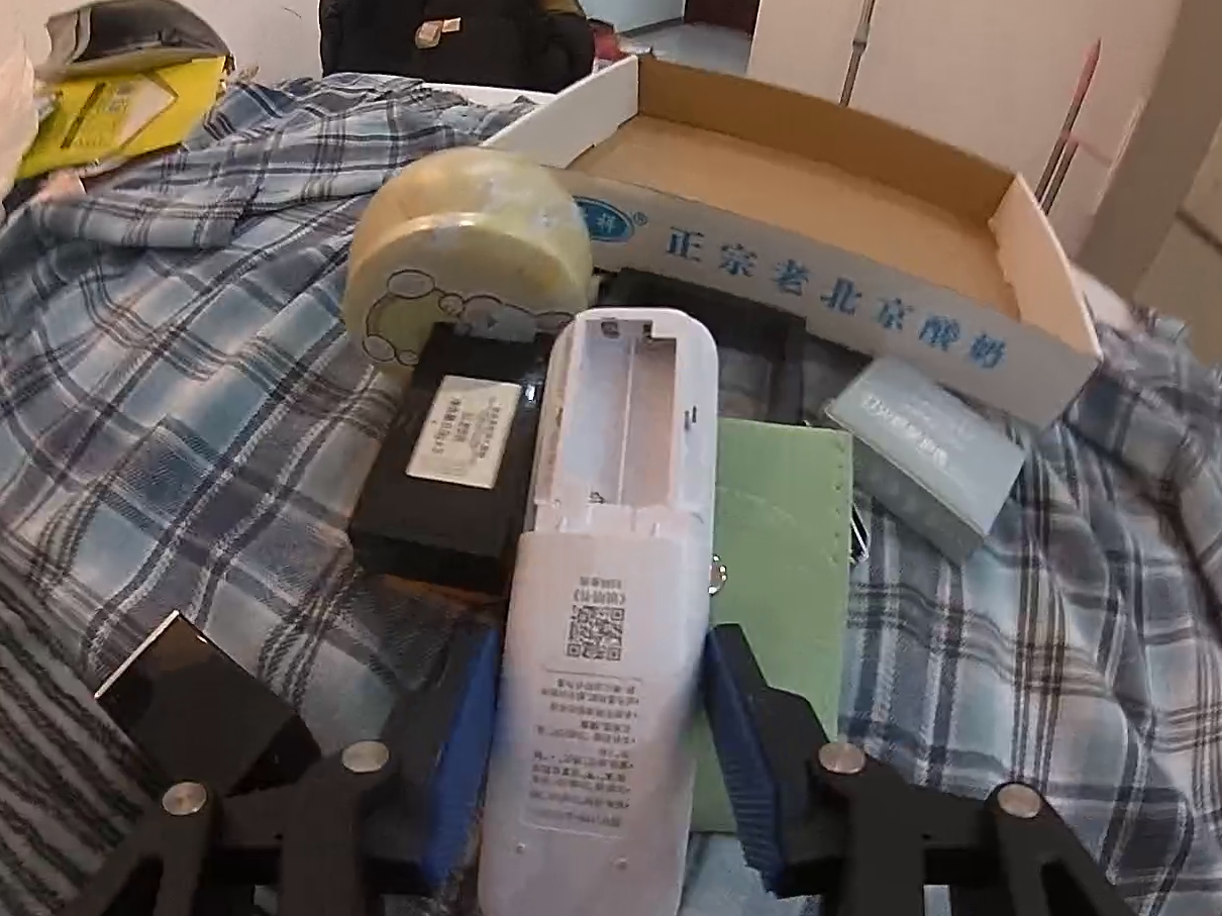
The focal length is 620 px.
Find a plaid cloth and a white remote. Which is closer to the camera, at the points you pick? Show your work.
Plaid cloth: at (141, 372), depth: about 19.1 cm
White remote: at (616, 513), depth: about 11.8 cm
Compare the depths: 11.8 < 19.1
Closer to the camera: white remote
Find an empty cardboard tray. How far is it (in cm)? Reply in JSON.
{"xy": [798, 149], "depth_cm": 31.3}
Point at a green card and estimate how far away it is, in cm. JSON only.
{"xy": [783, 553], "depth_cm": 13.5}
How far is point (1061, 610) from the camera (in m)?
0.15
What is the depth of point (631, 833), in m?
0.09
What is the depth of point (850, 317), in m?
0.20
